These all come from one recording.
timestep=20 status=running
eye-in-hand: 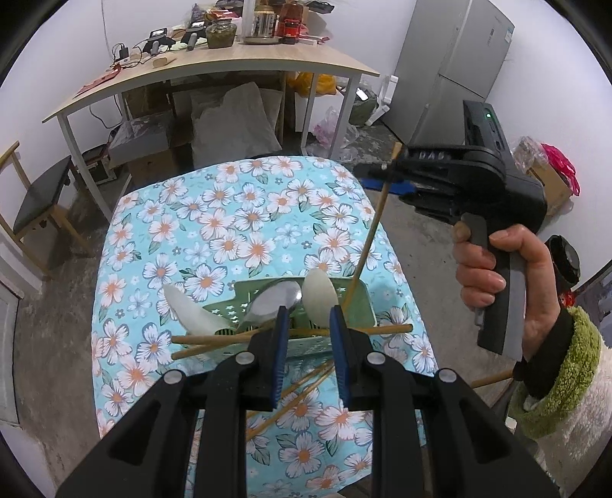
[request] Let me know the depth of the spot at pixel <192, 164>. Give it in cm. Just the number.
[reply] 110.2
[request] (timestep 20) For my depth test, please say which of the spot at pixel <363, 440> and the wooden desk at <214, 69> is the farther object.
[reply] wooden desk at <214, 69>
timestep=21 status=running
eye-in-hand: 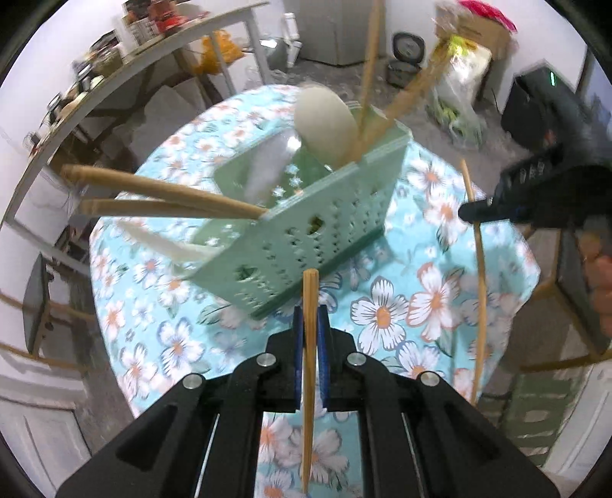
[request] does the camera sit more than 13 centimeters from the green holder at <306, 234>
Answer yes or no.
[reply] yes
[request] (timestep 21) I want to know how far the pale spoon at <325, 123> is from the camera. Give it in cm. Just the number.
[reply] 11.8
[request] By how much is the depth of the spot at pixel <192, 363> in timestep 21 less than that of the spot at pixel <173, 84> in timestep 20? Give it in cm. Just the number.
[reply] 91.4
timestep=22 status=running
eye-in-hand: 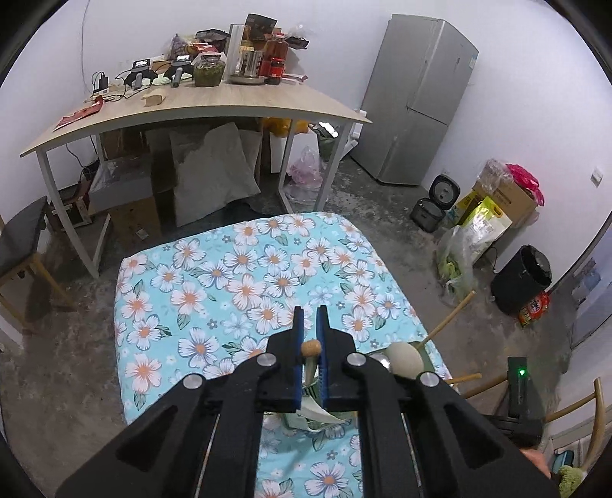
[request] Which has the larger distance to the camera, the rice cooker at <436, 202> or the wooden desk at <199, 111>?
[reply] rice cooker
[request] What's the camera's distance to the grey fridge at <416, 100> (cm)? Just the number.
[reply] 133.7
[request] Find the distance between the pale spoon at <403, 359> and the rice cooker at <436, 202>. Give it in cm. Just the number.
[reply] 178.8
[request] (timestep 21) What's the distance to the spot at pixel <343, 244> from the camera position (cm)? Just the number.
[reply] 22.4
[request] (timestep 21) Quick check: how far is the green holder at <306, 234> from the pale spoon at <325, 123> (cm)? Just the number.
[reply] 7.7
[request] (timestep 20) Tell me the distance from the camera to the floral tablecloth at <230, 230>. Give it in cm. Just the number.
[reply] 41.0
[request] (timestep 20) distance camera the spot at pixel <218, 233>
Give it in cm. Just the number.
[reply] 40.4
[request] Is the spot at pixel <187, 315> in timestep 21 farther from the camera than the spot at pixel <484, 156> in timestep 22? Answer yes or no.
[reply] no
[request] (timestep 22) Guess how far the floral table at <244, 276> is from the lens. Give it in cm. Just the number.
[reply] 43.5
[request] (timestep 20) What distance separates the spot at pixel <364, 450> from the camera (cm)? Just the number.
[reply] 25.0
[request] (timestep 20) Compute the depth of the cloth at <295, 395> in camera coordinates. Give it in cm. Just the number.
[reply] 28.5
